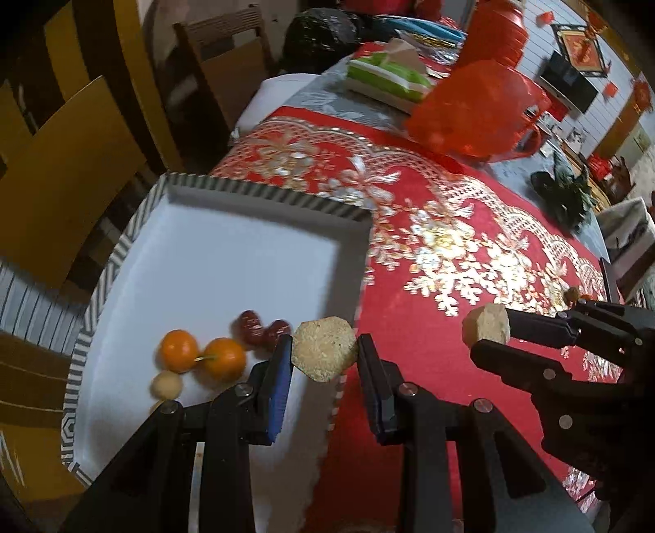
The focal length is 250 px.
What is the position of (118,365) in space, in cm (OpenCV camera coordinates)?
(-19.2, 8.3, 16.2)

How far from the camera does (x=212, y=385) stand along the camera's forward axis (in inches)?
6.75

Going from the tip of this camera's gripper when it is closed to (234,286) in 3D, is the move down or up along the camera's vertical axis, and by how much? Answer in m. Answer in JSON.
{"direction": "up", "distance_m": 0.026}

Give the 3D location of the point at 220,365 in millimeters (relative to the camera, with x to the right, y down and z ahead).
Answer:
(-72, 61, 153)

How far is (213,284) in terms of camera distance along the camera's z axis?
0.678ft

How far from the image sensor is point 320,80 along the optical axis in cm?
41.1

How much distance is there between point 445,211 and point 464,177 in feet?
0.307

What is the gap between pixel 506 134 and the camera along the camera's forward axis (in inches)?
8.97

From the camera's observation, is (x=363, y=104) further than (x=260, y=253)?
Yes

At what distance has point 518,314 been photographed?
0.119m

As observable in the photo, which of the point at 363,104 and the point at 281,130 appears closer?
the point at 281,130

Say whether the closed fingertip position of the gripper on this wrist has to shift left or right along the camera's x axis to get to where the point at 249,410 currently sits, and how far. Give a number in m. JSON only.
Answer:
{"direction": "left", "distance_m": 0.025}

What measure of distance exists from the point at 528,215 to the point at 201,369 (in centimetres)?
48.0

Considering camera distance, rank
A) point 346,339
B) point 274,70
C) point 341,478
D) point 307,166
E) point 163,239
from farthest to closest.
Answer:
point 274,70
point 307,166
point 163,239
point 341,478
point 346,339

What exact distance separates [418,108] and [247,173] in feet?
0.854

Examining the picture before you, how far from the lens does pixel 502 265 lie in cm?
25.0

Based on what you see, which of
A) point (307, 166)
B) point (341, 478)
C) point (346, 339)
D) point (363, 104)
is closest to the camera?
point (346, 339)

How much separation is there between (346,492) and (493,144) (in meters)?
0.429

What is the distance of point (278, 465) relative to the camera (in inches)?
5.92

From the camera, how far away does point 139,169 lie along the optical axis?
0.437 meters

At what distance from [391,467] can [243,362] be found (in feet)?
0.484

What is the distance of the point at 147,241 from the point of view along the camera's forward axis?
216 mm

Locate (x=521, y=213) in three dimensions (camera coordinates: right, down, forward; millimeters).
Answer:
(309, -98, 298)

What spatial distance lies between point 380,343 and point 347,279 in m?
0.062

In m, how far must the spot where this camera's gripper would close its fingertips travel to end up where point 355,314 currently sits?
0.046

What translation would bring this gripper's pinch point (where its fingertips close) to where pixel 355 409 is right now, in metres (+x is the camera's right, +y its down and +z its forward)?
(0.024, 0.070, 0.047)

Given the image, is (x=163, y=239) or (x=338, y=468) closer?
(x=338, y=468)
